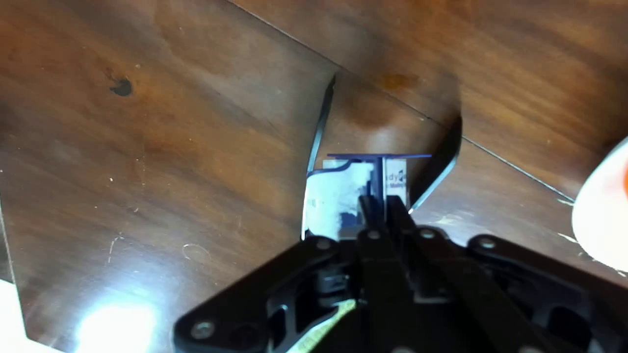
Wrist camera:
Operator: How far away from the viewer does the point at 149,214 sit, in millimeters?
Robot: The point at 149,214 sits 360 mm from the camera.
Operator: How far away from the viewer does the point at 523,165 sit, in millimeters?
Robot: The point at 523,165 sits 250 mm from the camera.
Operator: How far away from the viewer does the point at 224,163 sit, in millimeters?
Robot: The point at 224,163 sits 299 mm from the camera.
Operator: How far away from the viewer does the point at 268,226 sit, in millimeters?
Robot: The point at 268,226 sits 341 mm from the camera.
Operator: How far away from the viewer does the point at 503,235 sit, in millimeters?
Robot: The point at 503,235 sits 295 mm from the camera.
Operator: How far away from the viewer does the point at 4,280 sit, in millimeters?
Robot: The point at 4,280 sits 510 mm from the camera.
